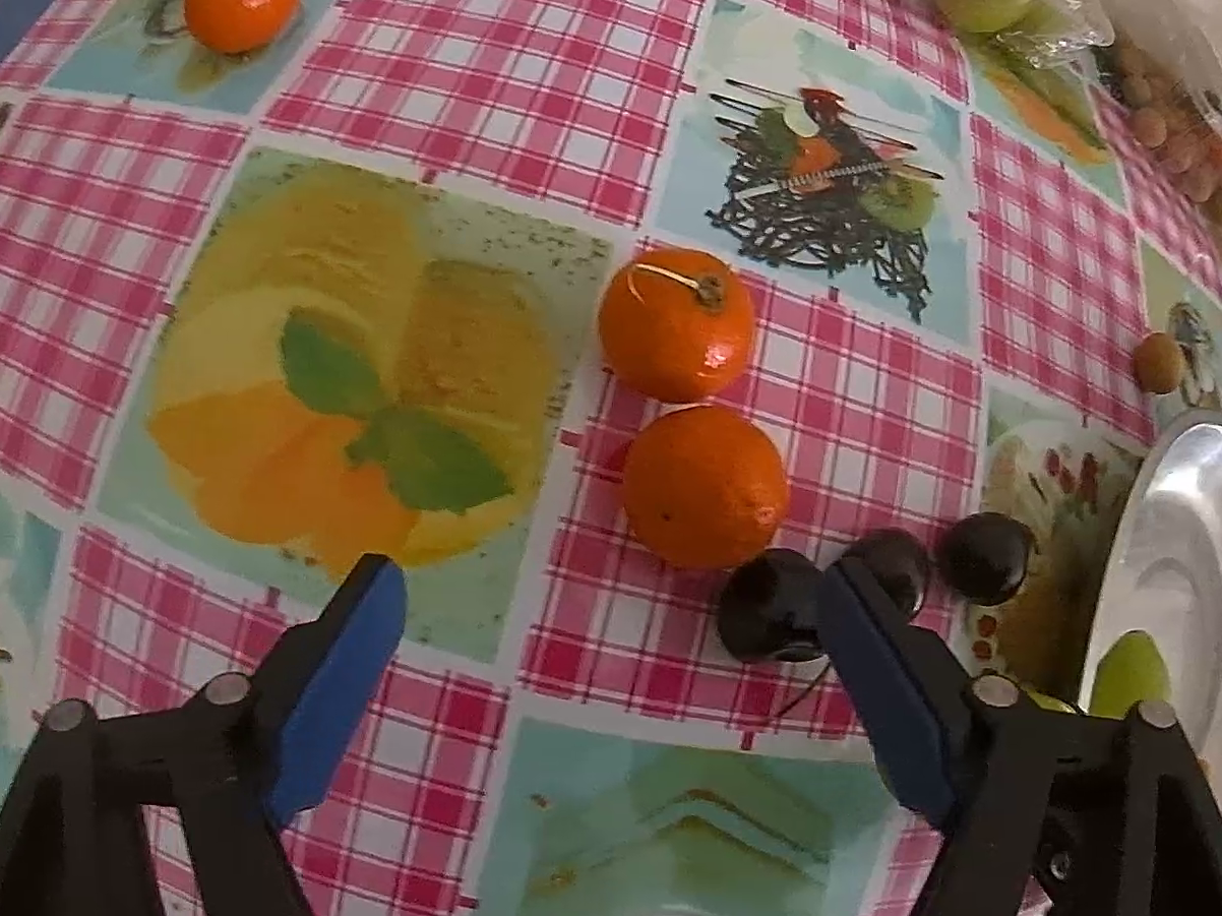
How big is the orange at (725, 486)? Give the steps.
Real size ≈ 3.6 cm
Opposite edges: (621, 486), (788, 486)
Size in pixels = 788 - 621 = 167 px
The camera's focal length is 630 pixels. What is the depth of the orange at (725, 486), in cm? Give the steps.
Distance from the camera = focal length * real size / size in pixels = 630 * 3.6 / 167 = 13.6 cm
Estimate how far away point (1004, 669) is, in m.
0.160
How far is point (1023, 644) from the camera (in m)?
0.164
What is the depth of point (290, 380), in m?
0.145
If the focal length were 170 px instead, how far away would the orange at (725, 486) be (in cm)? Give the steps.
Distance from the camera = focal length * real size / size in pixels = 170 * 3.6 / 167 = 3.7 cm
